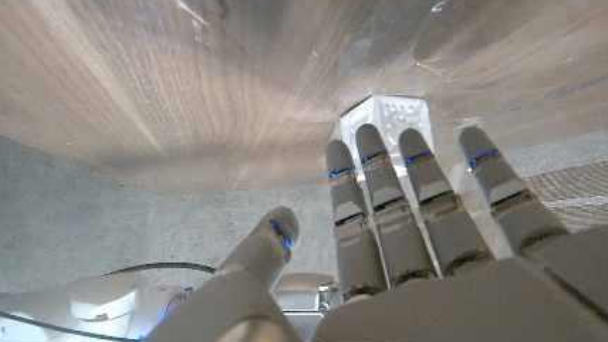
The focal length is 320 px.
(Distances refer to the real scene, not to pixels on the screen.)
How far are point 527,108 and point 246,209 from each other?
2.499 feet

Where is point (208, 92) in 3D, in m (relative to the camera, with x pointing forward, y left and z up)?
(0.211, 0.061, 0.045)

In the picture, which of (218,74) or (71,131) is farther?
(71,131)

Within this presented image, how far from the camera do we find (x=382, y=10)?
142 mm

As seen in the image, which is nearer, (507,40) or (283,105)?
(507,40)

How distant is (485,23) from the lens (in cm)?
16.1

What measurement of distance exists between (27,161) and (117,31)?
3.164 ft

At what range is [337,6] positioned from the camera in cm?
13.7

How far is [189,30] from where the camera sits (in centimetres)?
14.4

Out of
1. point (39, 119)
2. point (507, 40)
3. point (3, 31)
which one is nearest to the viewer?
point (3, 31)

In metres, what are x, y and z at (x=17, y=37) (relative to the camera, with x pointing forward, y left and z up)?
(0.138, 0.117, 0.049)

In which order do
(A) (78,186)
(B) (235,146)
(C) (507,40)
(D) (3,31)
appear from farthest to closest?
(A) (78,186) → (B) (235,146) → (C) (507,40) → (D) (3,31)

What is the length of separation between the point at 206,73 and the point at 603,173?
586mm

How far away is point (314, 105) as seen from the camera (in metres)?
0.255

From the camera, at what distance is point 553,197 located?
54.2 centimetres

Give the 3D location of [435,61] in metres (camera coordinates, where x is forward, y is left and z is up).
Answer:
(0.196, -0.080, 0.060)

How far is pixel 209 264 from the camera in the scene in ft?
2.980

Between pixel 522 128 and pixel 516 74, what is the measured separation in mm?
239

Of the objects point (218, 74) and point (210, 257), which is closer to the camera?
point (218, 74)

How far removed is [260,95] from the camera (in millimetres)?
223

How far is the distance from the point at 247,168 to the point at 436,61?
1.250 ft

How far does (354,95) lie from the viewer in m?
0.239

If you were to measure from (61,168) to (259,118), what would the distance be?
860 mm
